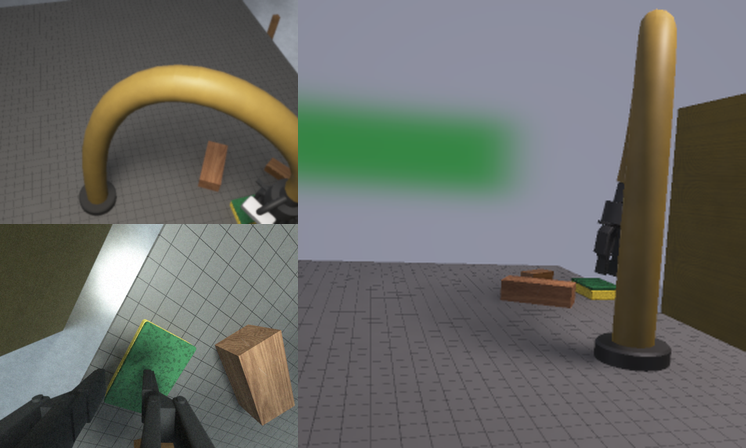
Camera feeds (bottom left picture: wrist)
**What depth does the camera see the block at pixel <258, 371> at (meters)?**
Roughly 0.13 m.

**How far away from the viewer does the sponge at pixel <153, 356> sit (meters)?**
Roughly 0.12 m.

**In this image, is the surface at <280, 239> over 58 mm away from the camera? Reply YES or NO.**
YES.

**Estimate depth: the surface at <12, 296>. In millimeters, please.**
Roughly 380 mm.

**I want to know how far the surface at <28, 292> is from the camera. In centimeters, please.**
Roughly 43 cm.

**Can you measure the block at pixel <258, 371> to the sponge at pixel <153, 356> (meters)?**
Roughly 0.12 m.

